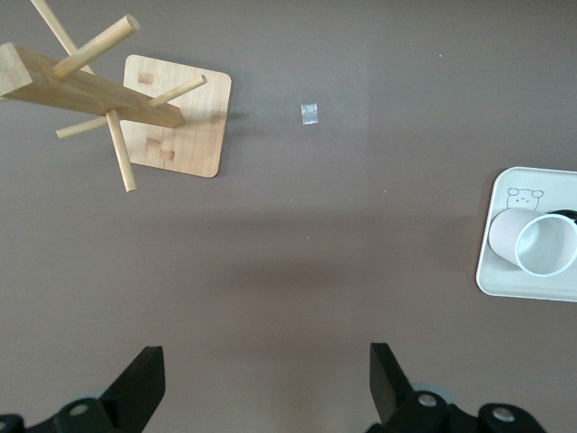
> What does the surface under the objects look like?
It is a plain, smooth grey-brown surface.
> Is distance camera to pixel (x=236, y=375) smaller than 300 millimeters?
No
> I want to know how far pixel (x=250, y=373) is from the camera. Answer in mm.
633 millimeters
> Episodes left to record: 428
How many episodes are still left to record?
428 episodes
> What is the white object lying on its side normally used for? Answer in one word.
Drinking
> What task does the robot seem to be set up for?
It seems to be set up to move a mug between a tray and a wooden rack.
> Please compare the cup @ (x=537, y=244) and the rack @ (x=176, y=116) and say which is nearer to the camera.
The rack
